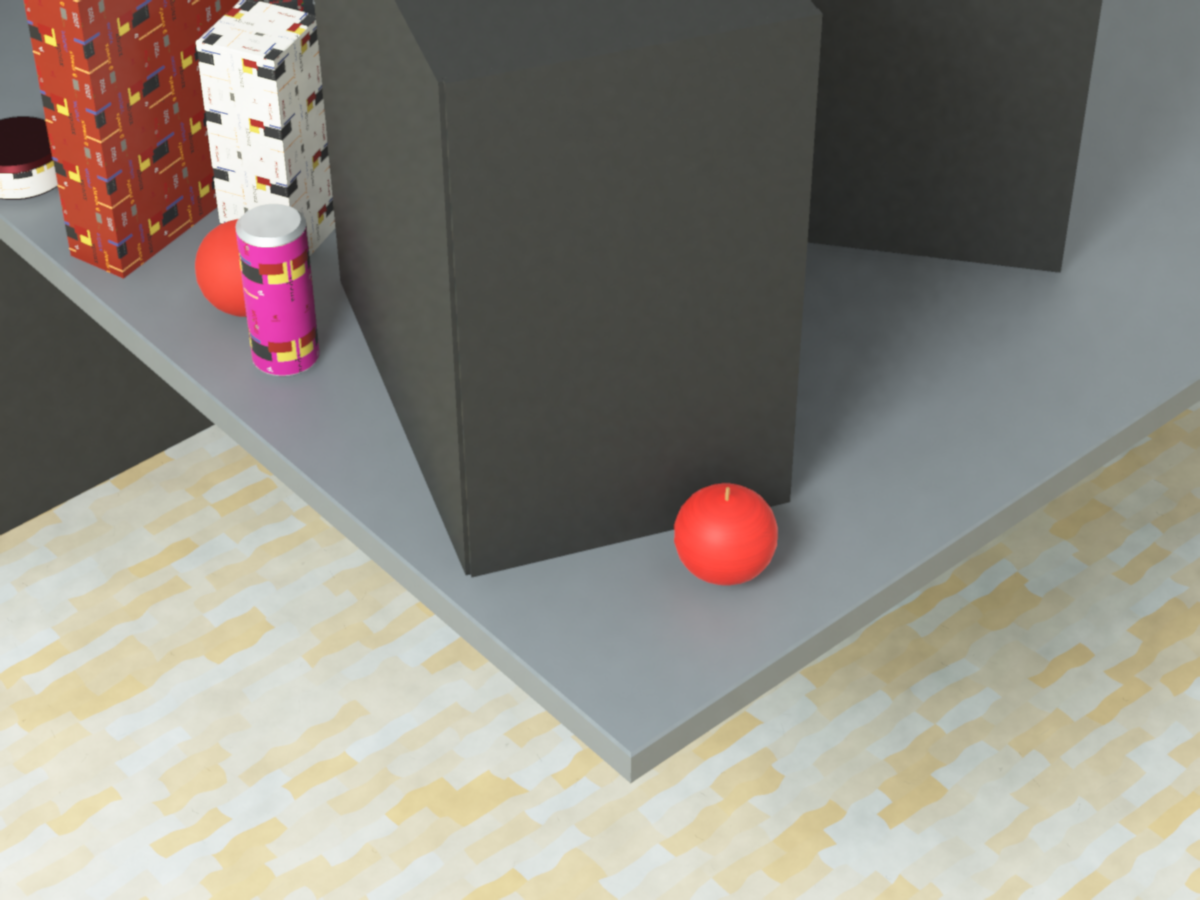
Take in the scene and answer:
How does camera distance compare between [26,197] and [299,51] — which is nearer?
[299,51]

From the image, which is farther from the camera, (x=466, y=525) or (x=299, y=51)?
(x=299, y=51)

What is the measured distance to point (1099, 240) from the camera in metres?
2.02

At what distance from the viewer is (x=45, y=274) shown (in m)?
2.03

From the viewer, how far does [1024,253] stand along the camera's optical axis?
1981 millimetres

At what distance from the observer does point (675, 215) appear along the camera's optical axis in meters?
1.57

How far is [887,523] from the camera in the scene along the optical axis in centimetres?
176.5

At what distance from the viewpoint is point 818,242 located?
2.02 meters

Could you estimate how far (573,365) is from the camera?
1.63 meters

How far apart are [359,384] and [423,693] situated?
684 millimetres

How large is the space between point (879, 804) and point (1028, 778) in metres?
0.15

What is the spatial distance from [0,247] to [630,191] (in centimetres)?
112.3

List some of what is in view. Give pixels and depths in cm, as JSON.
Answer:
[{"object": "box", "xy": [267, 114], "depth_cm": 189.8}]

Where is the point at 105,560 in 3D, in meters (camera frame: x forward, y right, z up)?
(2.650, -0.542, -0.121)

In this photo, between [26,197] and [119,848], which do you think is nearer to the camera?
[26,197]

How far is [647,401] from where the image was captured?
1.67 m

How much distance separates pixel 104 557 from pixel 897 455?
1.14 meters

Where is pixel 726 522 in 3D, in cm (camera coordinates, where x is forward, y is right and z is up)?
(167.4, 8.8, -5.0)
